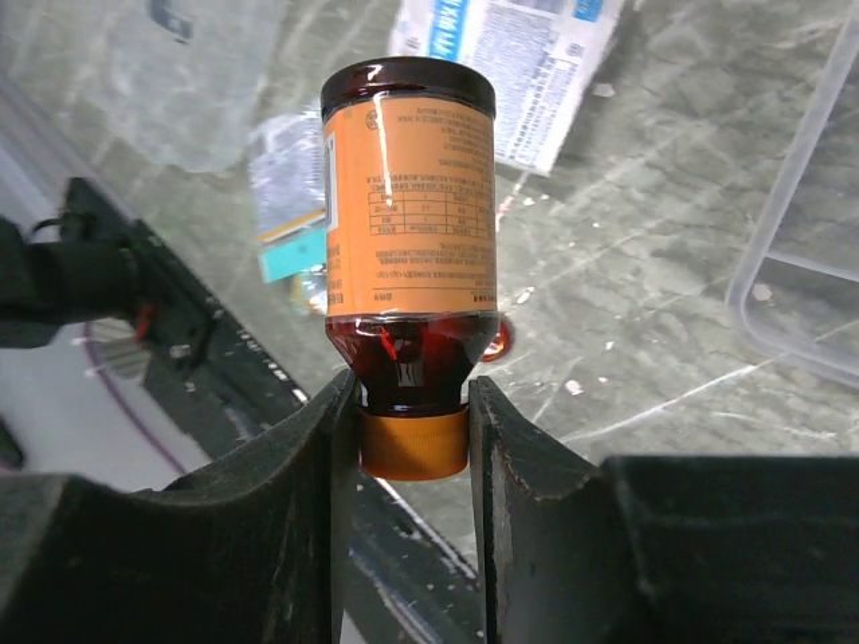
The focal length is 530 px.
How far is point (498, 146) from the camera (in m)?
0.244
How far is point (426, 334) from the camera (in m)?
0.120
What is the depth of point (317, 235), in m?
0.305
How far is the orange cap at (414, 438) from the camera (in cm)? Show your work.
Actual size ≈ 1.5 cm
Opposite edges: (413, 417), (416, 479)
Size in pixels = √((416 - 413)² + (479 - 417)²) = 62 px
Depth = focal length × actual size / size in pixels = 530 × 1.5 / 62 = 12.8 cm
